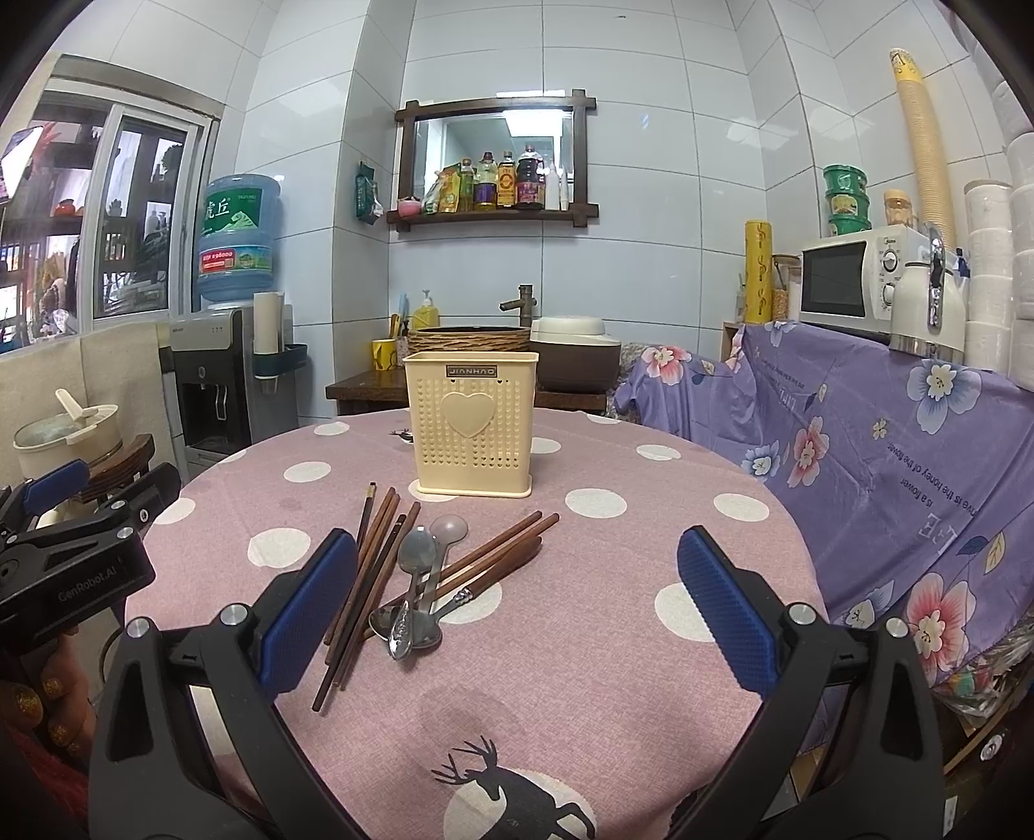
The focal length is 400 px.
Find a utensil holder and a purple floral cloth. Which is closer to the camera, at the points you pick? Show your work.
Utensil holder: pixel (472, 404), depth ≈ 41.2 cm
Purple floral cloth: pixel (856, 450), depth ≈ 52.3 cm
Comparison: 41.2 < 52.3
Closer to the camera: utensil holder
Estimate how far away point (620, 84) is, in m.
1.106
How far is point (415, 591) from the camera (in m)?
0.275
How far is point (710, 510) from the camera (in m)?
0.399
